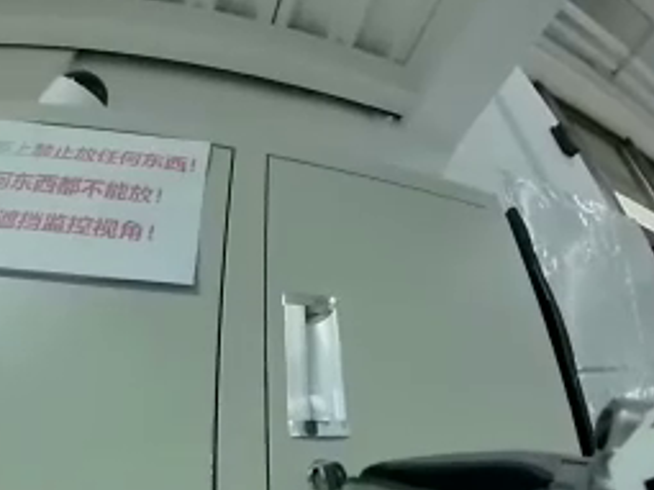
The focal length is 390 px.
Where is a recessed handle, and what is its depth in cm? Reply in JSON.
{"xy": [311, 360], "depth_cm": 27.3}
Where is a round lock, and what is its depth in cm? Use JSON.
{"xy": [321, 475], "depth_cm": 23.1}
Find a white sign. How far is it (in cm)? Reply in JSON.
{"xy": [60, 201], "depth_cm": 25.9}
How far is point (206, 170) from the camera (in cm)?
31.9
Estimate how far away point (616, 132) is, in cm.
376.8
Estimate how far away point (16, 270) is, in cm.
22.6
